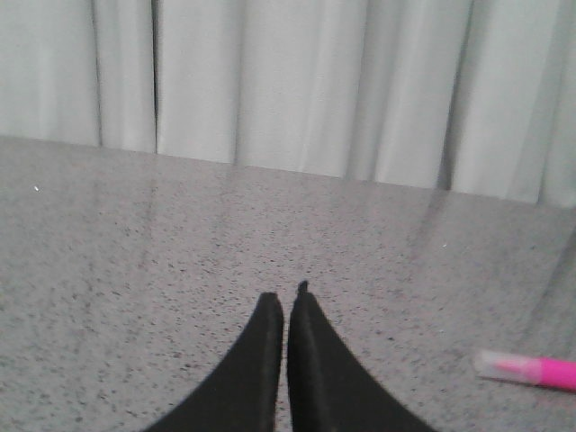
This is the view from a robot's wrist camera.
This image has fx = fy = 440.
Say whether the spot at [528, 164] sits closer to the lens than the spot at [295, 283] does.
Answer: Nope
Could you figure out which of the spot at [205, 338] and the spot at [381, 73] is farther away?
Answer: In this photo, of the spot at [205, 338] and the spot at [381, 73], the more distant one is the spot at [381, 73].
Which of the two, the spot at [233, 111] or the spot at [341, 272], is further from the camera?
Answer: In this photo, of the spot at [233, 111] and the spot at [341, 272], the more distant one is the spot at [233, 111].
